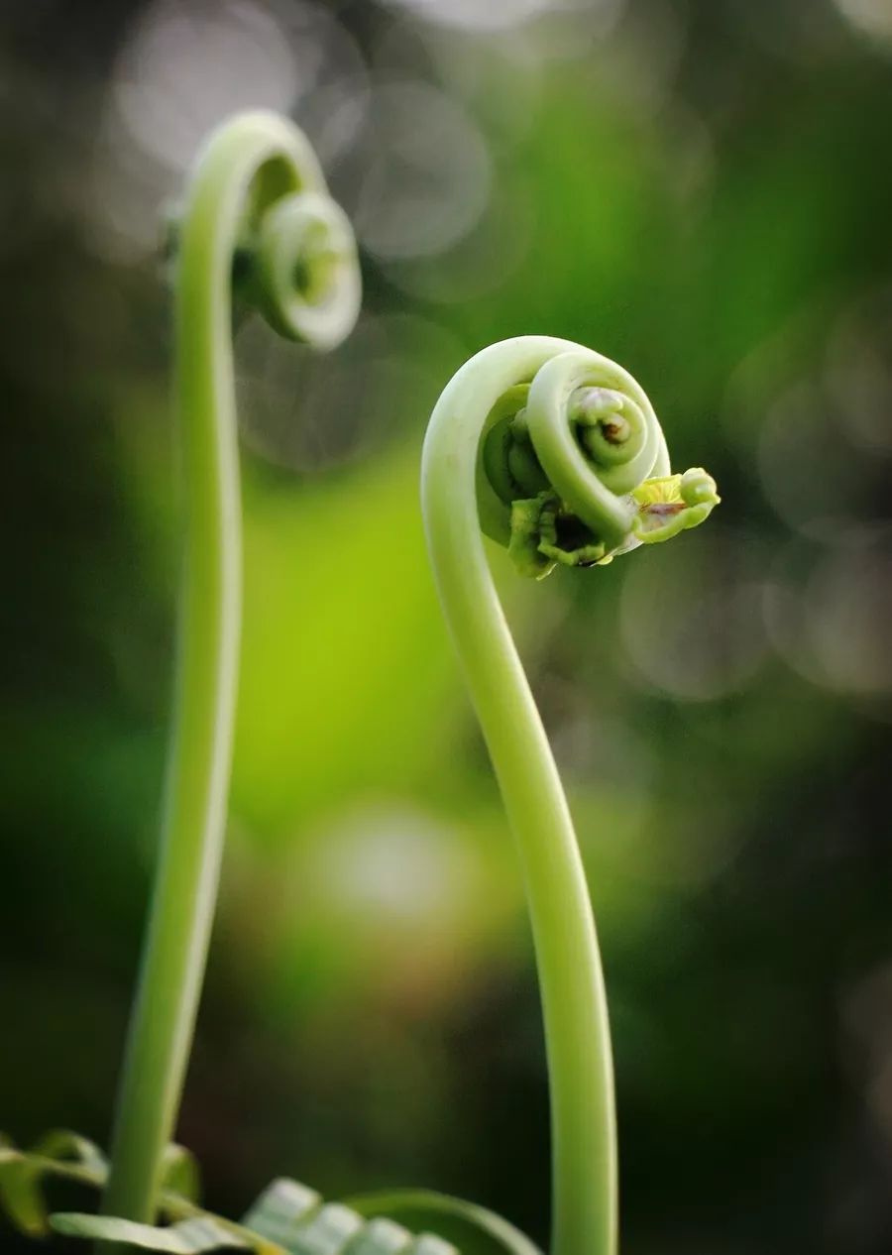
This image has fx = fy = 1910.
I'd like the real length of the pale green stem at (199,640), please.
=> 11 cm
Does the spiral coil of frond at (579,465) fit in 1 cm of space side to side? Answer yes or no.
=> No
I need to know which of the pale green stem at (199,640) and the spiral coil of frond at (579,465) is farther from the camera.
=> The pale green stem
